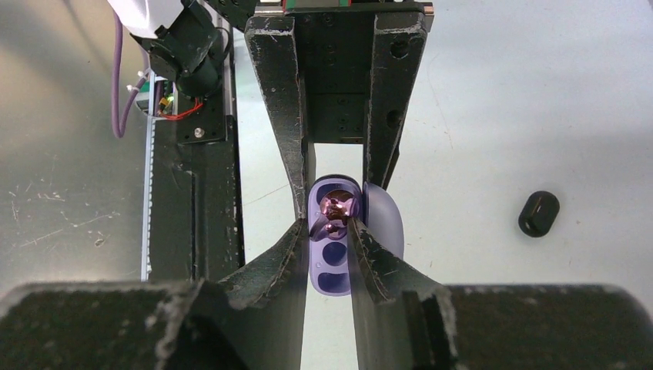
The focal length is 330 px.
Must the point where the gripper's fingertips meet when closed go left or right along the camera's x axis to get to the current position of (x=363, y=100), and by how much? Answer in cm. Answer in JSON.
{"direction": "right", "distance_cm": 2.0}

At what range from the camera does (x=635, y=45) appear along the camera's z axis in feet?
1.744

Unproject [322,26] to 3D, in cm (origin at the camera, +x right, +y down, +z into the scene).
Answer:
(-0.3, -7.0, 14.4)

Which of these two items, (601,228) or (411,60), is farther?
(601,228)

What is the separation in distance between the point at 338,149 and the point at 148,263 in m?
0.300

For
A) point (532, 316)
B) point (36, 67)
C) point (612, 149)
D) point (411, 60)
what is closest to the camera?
point (532, 316)

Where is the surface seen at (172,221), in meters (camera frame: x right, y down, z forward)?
(-0.215, 0.048, 0.451)

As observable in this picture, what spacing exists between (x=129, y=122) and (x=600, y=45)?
0.757 meters

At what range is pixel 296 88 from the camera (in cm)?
15.2

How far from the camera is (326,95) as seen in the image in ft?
0.594

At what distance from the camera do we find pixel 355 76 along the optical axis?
0.554 ft

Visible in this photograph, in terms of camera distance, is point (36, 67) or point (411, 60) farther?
point (36, 67)

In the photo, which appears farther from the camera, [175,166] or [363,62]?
[175,166]

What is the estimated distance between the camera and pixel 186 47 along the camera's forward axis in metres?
0.396

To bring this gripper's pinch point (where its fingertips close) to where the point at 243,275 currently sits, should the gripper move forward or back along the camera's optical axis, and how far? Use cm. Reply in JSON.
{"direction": "back", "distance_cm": 6.7}

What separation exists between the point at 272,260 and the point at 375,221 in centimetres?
6.6

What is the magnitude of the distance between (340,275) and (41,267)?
1.559 feet

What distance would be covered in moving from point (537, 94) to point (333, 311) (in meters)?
0.444

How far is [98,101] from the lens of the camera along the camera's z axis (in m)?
0.513

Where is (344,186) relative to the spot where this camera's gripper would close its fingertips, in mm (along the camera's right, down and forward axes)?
(8, -17, 12)

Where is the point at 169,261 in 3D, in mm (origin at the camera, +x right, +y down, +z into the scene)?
(-211, 99, 435)

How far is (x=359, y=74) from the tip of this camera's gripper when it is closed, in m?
0.077

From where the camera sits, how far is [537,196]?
43.8 cm

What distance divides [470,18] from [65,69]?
2.205ft

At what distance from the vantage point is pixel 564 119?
49.3 cm

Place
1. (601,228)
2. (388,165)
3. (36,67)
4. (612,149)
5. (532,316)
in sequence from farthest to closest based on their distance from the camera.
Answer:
(36,67) > (612,149) > (601,228) > (388,165) > (532,316)

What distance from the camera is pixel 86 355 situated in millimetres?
30
